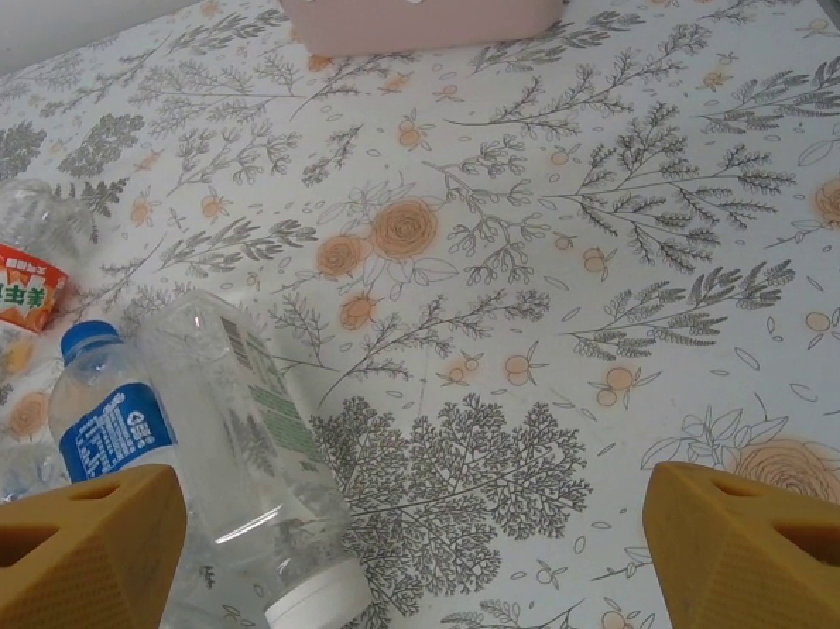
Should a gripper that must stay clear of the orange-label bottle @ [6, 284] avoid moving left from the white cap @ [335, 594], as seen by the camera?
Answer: Yes.
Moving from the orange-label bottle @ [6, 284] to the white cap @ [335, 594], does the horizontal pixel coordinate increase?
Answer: Yes.
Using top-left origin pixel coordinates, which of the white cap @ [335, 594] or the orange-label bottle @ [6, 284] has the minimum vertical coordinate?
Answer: The orange-label bottle.
